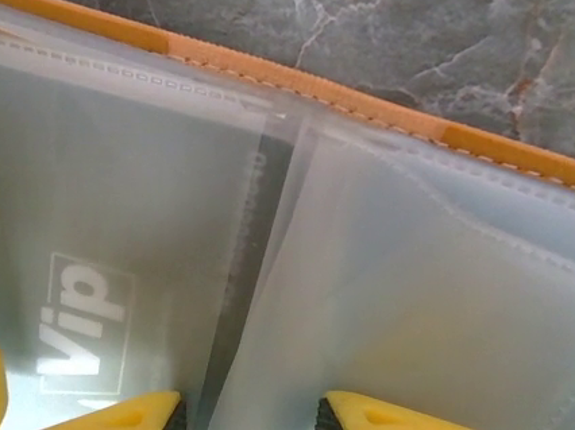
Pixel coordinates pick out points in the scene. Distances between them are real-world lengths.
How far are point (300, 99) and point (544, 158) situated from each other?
0.034 metres

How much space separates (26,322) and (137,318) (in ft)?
0.074

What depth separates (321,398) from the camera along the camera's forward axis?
8.7cm

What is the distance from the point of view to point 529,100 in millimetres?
75

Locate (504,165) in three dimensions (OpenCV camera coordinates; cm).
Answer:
(2.9, -0.7, 7.3)

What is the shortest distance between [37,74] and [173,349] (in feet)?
0.161

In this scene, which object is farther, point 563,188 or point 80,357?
point 80,357

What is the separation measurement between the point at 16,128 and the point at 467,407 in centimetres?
8.2

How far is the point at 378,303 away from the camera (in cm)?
7.8

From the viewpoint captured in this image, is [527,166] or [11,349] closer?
[527,166]

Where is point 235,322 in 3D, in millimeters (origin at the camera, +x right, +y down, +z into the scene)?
(-8, 17, 83)

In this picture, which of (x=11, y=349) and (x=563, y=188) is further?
(x=11, y=349)

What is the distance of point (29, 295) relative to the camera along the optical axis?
0.296ft

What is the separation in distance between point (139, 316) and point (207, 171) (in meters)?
0.028

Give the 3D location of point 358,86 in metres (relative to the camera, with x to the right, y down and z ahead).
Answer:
(0.011, -0.019, 0.080)

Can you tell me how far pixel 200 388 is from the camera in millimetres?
89

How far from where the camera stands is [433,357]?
7.9cm

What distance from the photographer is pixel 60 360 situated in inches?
3.67

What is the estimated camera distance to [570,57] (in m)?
0.072

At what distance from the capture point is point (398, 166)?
0.071 metres

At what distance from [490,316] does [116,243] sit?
0.057 m
